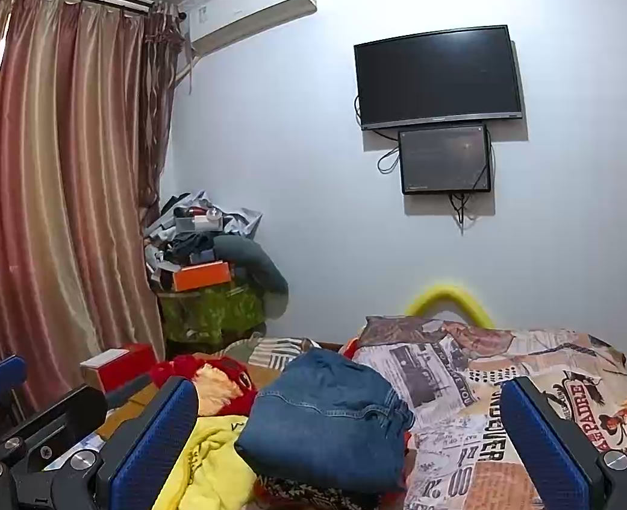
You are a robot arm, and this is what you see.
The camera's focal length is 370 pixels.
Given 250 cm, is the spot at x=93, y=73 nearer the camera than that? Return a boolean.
True
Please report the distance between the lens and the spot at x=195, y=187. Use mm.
2282 mm
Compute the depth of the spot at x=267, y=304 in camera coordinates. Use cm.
214.7 cm
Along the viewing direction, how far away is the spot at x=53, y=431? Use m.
0.100 m
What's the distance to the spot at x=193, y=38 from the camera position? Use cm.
196.0 cm
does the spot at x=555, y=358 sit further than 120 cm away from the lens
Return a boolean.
False
